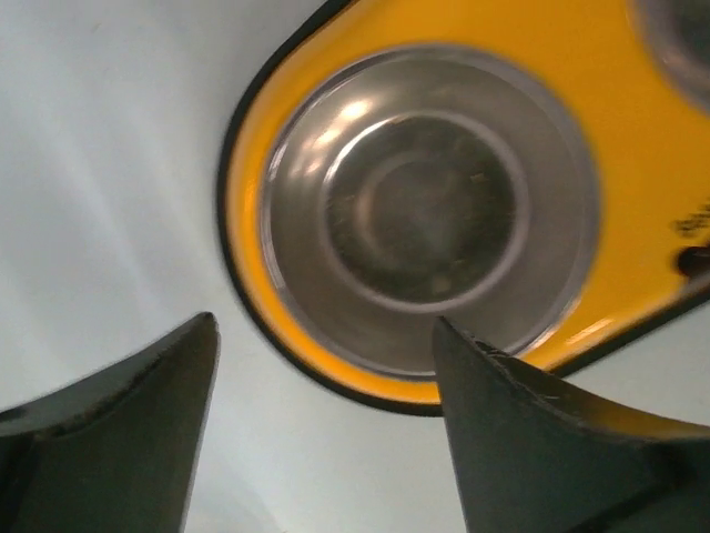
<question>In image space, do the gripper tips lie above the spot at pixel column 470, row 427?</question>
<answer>yes</answer>
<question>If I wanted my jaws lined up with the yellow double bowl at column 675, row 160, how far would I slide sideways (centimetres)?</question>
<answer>right: 13.1</answer>
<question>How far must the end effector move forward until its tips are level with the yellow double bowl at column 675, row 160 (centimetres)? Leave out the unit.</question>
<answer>5.9</answer>
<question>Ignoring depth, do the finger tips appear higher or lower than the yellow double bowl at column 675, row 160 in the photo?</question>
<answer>lower</answer>
